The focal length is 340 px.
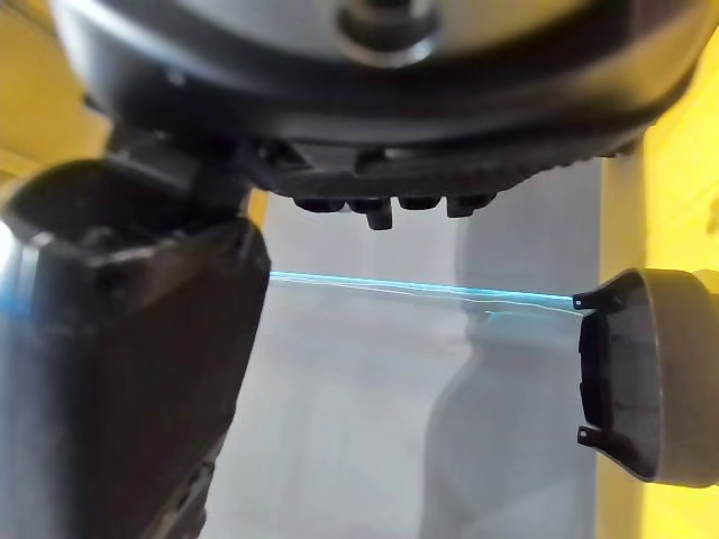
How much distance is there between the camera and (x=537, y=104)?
42mm

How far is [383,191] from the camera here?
0.205 ft

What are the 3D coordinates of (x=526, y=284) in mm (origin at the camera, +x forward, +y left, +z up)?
(888, -416, -21)

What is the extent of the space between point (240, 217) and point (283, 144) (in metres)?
0.018

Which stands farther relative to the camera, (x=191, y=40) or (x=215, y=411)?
(x=215, y=411)

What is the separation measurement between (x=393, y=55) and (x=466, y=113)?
11mm

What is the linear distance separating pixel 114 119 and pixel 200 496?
75 mm

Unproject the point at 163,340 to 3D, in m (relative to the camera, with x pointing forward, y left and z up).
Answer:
(0.052, 0.031, -0.010)

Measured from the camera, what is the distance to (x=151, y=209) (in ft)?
0.157

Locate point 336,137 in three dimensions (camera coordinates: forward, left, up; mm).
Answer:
(46, 4, 19)

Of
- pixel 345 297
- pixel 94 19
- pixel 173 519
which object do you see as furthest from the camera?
pixel 345 297

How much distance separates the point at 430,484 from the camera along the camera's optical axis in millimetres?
873

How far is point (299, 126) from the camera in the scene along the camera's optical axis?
0.145ft

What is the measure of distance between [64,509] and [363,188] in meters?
0.065

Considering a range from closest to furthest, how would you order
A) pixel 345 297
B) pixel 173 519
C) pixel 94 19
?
pixel 94 19 < pixel 173 519 < pixel 345 297

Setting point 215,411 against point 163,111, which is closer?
point 163,111

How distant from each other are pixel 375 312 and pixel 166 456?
0.967m

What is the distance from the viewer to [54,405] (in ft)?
0.143

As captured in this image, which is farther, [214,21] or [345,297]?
[345,297]

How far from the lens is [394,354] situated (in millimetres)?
978

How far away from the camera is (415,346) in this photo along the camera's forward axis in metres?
0.962

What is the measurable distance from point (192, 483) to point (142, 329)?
0.124 ft

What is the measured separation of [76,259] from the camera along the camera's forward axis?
40 millimetres
